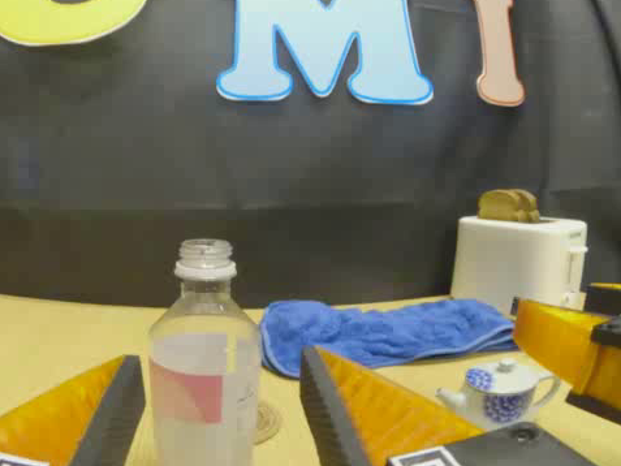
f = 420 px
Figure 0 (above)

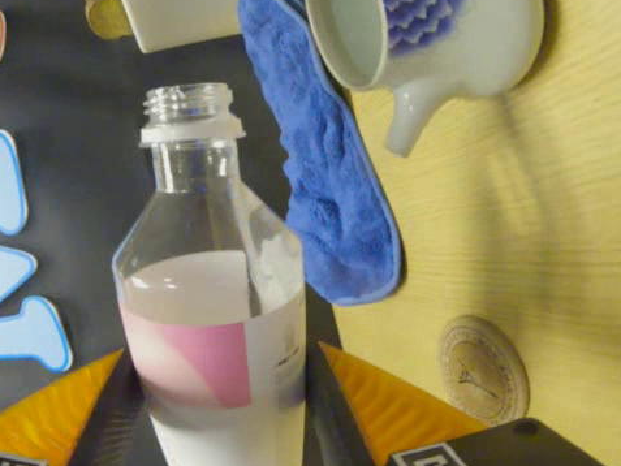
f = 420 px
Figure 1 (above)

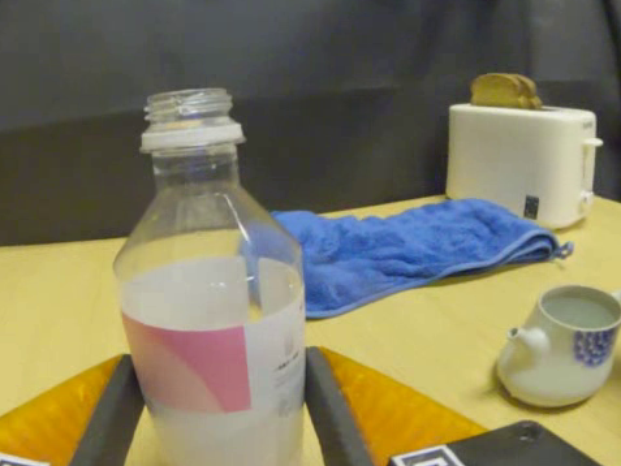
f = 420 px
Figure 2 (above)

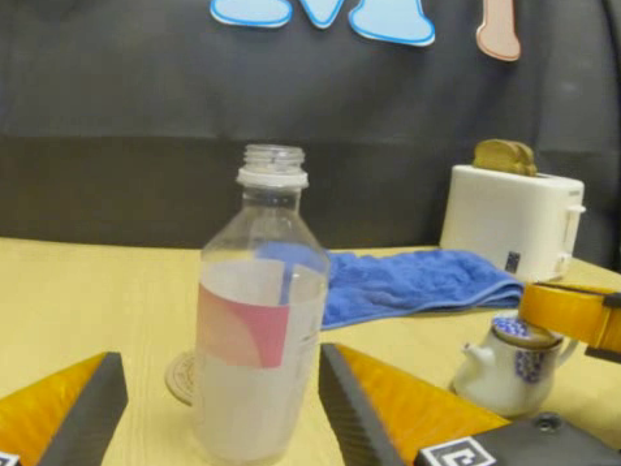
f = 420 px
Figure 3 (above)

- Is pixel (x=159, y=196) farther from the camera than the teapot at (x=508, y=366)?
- yes
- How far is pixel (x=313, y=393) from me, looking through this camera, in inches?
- 12.1 inches
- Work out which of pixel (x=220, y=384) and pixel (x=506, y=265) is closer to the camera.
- pixel (x=220, y=384)
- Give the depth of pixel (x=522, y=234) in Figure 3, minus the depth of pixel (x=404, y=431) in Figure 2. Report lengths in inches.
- 19.4 inches
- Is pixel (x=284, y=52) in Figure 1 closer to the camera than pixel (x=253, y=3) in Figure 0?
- yes
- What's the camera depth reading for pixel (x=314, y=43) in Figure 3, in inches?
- 22.6 inches
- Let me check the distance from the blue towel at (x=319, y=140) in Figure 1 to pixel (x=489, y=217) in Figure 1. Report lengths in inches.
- 7.6 inches
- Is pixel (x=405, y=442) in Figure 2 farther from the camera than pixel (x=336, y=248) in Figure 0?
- no
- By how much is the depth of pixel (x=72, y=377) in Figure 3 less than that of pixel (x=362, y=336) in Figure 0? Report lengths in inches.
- 15.7 inches
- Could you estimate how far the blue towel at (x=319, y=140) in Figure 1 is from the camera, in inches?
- 14.3 inches
